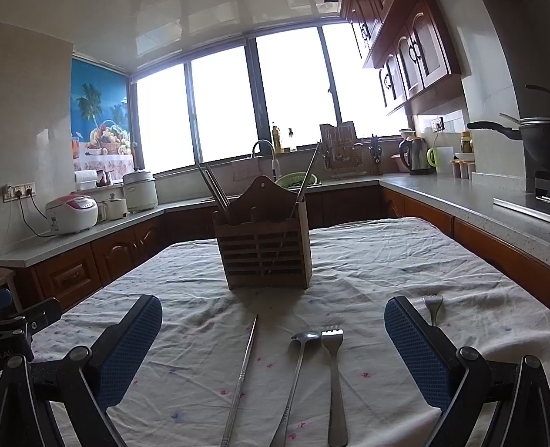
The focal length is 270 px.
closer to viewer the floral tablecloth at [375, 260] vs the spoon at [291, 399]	spoon
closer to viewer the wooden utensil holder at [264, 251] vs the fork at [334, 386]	fork
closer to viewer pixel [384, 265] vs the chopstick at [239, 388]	chopstick at [239, 388]
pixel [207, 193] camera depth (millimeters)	2294
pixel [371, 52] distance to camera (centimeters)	152.3
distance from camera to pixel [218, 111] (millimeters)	2329
